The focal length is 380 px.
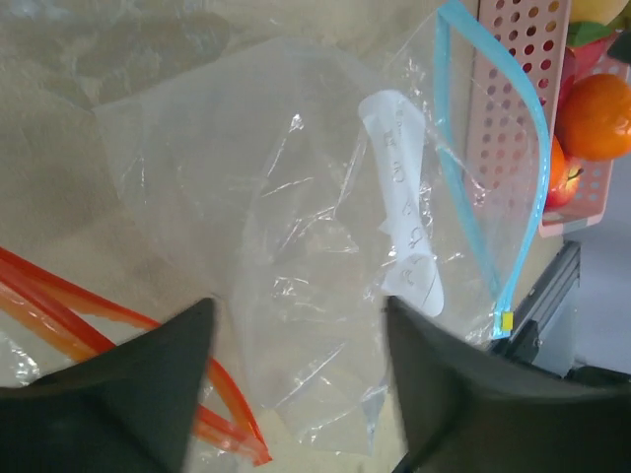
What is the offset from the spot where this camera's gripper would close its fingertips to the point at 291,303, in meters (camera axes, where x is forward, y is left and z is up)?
(0.123, 0.012, -0.020)

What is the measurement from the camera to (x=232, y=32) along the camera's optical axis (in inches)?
8.41

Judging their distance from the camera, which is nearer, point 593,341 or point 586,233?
point 586,233

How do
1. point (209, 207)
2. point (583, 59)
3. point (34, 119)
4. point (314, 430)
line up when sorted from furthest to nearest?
point (583, 59), point (314, 430), point (209, 207), point (34, 119)

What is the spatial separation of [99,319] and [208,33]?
0.161 metres

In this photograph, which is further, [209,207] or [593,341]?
[593,341]

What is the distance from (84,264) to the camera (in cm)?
18.5

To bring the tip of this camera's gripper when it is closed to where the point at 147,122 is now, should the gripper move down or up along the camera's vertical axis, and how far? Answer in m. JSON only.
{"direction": "up", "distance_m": 0.084}

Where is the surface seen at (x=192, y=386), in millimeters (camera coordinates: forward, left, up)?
(125, 42, -48)

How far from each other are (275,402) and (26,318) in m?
0.200

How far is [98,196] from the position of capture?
184mm

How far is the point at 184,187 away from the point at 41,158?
6.5cm

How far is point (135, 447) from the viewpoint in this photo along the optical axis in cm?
8.7

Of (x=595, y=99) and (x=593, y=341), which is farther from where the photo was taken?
(x=593, y=341)

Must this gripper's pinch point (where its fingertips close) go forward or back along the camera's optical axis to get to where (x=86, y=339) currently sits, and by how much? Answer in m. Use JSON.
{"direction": "back", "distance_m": 0.027}

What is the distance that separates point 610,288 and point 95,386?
0.840m

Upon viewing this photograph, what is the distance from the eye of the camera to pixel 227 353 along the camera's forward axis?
248mm

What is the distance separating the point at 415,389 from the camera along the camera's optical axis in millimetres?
113

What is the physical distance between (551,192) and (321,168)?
0.873 feet

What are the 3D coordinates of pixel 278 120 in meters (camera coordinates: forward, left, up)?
(0.242, 0.027, 0.075)

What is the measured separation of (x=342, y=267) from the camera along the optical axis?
296 mm

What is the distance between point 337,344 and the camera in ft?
0.984

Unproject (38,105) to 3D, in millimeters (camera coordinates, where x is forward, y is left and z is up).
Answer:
(164, 122, 58)

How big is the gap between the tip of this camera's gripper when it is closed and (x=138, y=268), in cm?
10.4

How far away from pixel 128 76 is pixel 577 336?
0.908m

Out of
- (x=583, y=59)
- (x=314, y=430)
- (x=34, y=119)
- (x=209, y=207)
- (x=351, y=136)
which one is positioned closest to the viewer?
(x=34, y=119)

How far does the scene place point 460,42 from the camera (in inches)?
14.09
